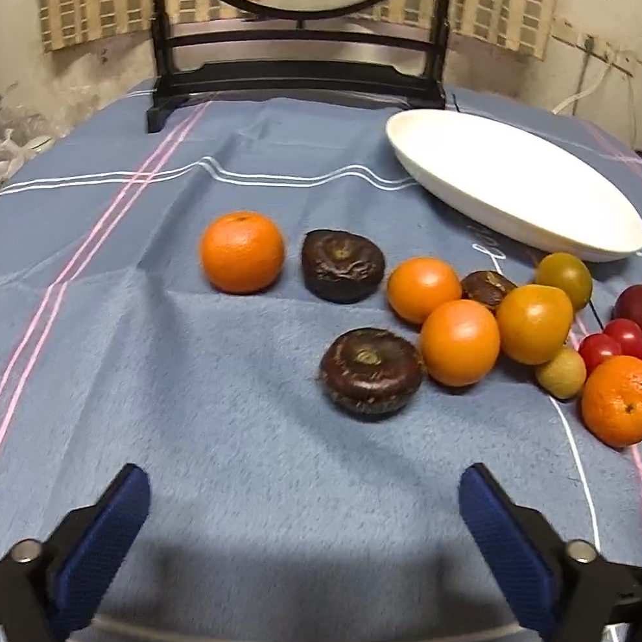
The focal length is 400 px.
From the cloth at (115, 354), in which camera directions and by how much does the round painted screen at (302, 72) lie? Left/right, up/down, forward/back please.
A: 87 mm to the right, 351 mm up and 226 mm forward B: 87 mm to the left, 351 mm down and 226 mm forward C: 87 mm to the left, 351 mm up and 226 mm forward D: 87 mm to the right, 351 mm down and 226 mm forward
A
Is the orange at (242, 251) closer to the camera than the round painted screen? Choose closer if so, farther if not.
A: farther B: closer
B
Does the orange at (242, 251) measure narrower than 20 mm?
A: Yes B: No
B
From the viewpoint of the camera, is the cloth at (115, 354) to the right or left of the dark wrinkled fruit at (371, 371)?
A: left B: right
A
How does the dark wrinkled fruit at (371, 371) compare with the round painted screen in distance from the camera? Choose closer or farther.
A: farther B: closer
B
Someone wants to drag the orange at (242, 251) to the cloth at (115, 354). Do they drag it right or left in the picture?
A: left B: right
A
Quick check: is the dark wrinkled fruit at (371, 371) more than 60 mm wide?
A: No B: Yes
A
